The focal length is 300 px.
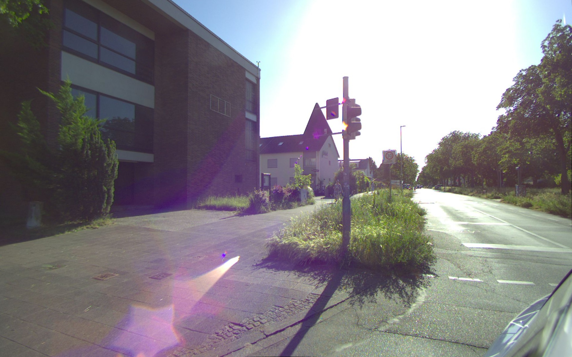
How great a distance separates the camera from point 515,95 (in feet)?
69.0

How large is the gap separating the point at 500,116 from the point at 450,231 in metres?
18.8

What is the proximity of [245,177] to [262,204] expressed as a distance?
6.55 m

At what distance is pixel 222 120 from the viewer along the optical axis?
61.4ft

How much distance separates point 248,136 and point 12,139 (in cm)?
1322

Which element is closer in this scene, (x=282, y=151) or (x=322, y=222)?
(x=322, y=222)

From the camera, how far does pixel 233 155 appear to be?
1970 cm

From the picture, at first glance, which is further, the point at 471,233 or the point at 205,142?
the point at 205,142

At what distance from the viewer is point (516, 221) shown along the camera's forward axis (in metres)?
11.2

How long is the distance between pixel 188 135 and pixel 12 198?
25.3 feet

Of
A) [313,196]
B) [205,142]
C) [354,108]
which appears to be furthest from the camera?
[313,196]

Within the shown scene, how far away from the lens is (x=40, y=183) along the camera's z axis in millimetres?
9084

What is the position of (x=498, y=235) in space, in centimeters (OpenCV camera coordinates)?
(615, 165, 839)

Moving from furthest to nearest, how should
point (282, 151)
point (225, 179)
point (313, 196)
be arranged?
point (282, 151) > point (313, 196) > point (225, 179)

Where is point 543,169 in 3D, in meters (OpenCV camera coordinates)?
(45.13, -0.93, 51.16)

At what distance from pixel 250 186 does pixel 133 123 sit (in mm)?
9133

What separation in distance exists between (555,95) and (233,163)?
18.5m

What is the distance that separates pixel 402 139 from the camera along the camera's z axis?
3533cm

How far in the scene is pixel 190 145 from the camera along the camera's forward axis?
1593cm

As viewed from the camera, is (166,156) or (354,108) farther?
(166,156)

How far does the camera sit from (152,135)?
16.0 metres

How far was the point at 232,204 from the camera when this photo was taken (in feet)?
51.7

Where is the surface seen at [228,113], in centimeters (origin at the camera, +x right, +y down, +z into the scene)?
(-349, -387, 1921)
